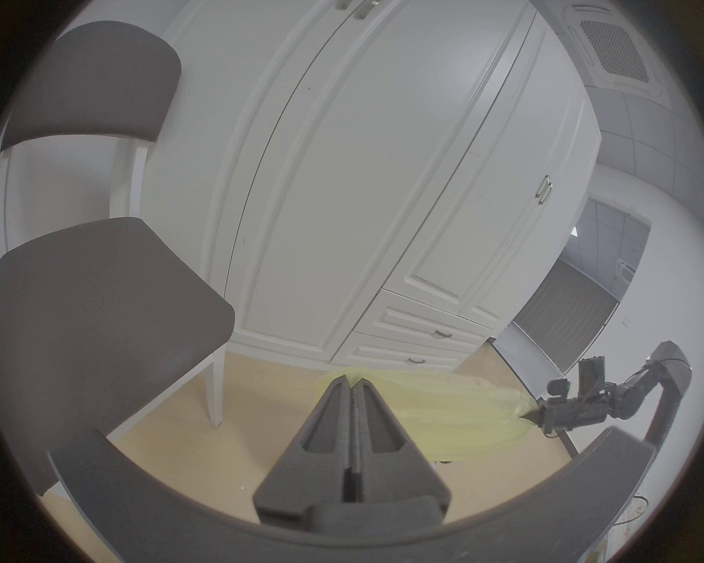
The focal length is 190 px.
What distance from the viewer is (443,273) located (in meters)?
0.567

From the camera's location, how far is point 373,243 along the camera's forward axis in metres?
0.463

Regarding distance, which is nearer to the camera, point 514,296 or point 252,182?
point 252,182

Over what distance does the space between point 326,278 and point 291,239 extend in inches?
5.39

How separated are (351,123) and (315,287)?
39.1 cm

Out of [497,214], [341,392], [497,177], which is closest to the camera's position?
[341,392]

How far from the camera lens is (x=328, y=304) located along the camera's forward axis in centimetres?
53.9

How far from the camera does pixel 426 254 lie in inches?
20.28

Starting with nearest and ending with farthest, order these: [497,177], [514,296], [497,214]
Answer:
[497,177] → [497,214] → [514,296]

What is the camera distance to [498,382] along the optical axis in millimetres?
1336

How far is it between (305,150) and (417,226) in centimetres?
31.5

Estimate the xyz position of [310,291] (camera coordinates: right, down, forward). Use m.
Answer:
(-0.111, 0.024, 0.504)

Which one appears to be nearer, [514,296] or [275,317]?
[275,317]

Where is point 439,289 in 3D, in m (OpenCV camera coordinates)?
(0.293, 0.022, 0.602)

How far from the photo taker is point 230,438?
1.195 feet

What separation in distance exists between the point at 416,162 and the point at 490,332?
3.083 ft

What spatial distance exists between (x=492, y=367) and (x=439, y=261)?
1772 millimetres

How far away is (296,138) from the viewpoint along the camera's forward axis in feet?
1.004

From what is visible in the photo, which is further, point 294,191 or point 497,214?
point 497,214

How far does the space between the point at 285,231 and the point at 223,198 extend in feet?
0.509

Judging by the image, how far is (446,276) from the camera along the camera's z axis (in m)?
0.575

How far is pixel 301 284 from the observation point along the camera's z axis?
48.7 centimetres

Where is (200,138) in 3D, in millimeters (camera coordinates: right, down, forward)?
(-302, -286, 254)
